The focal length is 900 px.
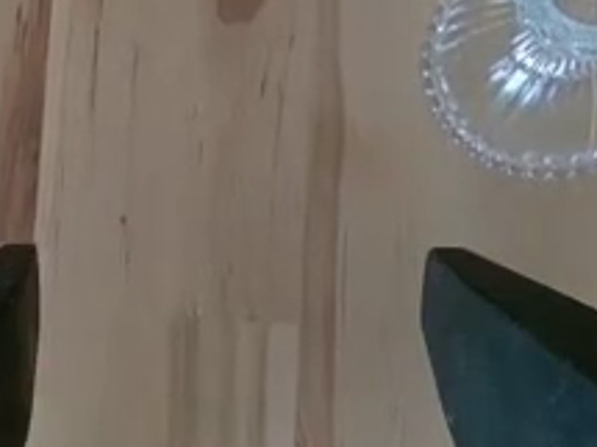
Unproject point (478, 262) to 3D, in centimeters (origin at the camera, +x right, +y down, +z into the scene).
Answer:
(2.0, 0.4, 10.6)

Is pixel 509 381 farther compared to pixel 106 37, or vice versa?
pixel 106 37

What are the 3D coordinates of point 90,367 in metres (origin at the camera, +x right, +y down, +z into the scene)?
(-0.067, 0.046, 0.285)

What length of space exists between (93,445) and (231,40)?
0.136 meters

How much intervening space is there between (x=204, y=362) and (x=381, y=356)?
5.3 centimetres

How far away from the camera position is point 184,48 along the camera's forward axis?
287 millimetres

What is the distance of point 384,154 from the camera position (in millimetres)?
277

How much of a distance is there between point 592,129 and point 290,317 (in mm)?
102

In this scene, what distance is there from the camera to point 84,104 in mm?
290

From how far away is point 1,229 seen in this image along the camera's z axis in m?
0.291

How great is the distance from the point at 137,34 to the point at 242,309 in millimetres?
95

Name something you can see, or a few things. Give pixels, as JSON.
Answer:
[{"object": "clear glass candle stick holder", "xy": [567, 18]}]

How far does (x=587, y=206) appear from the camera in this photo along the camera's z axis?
270 millimetres

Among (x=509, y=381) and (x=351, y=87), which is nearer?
(x=509, y=381)

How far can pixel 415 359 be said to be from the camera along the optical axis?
27.3 centimetres

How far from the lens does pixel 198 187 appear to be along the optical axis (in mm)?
284

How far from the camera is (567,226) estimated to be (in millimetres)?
270
